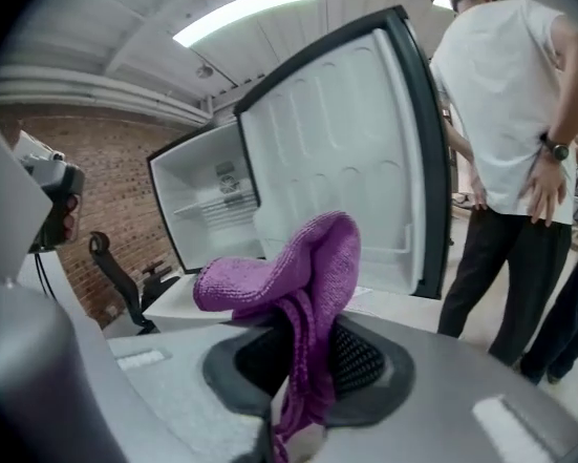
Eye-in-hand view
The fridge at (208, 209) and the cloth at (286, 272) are 0.70m apart.
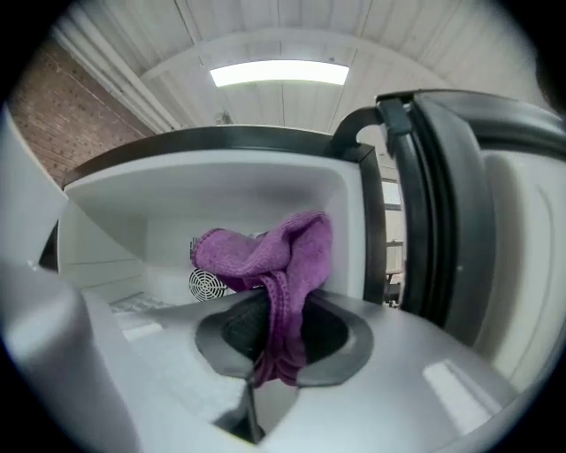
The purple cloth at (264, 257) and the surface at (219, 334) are 0.05m apart.
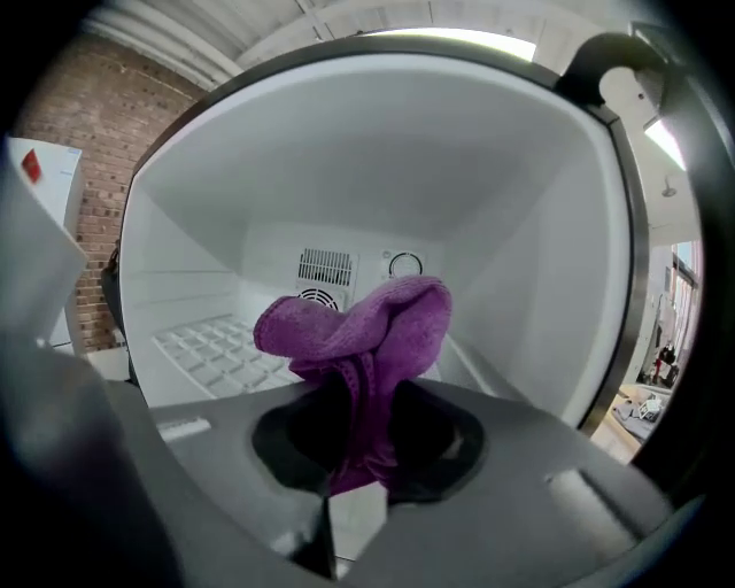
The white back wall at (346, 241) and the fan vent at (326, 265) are 0.04m apart.
